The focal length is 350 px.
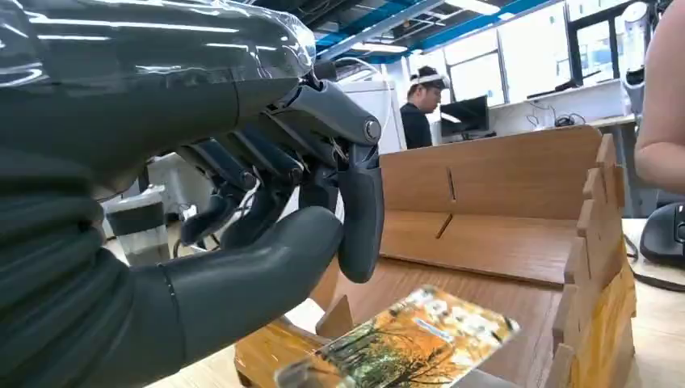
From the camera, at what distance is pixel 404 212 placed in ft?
0.927

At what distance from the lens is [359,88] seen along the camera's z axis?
0.526 metres

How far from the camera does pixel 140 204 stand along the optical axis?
54.4cm

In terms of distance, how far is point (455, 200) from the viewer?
25.1 centimetres

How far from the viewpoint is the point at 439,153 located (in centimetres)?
25.0

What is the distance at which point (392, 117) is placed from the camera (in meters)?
0.583
